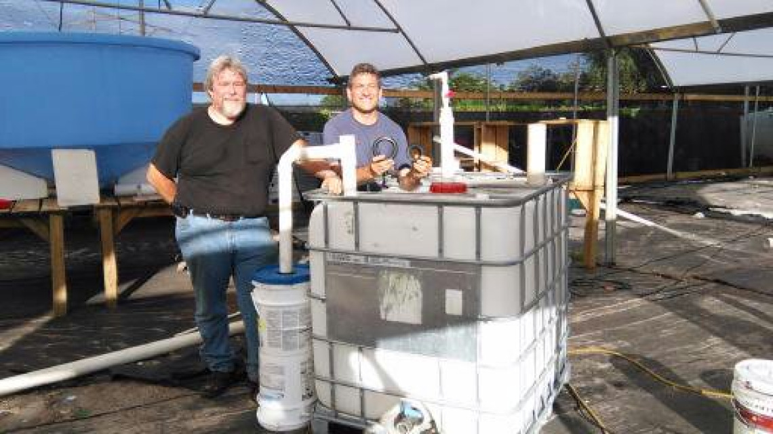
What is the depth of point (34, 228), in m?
4.234
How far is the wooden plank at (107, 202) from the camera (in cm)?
420.3
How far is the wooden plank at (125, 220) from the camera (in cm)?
435.9
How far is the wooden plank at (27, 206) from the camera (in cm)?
403.5
